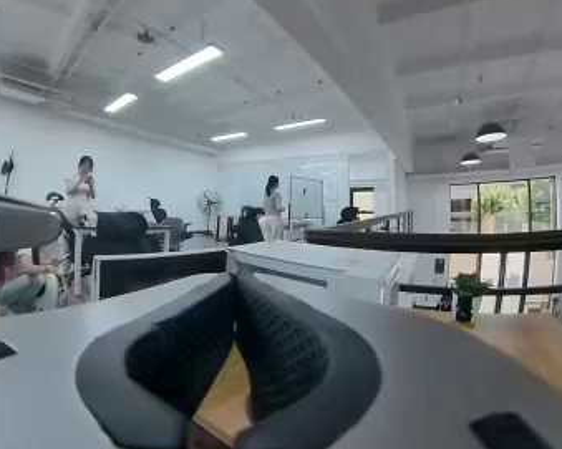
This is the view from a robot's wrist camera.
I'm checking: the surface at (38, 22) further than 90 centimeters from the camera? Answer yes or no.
Yes.
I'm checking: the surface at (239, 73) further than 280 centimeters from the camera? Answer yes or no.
Yes.
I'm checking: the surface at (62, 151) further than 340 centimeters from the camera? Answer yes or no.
Yes.
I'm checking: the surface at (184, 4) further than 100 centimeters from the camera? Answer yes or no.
Yes.
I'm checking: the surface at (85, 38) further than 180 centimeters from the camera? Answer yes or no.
Yes.
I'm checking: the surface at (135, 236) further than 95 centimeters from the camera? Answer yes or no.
Yes.
